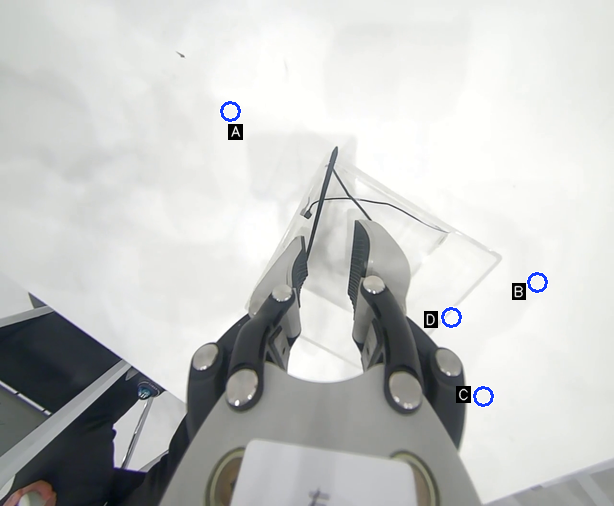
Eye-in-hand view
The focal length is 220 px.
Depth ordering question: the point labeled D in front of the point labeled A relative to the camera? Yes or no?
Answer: No.
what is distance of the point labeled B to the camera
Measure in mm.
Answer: Around 142 mm.
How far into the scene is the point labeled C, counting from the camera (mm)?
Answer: Around 176 mm.
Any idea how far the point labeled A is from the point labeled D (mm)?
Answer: Somewhere around 202 mm.
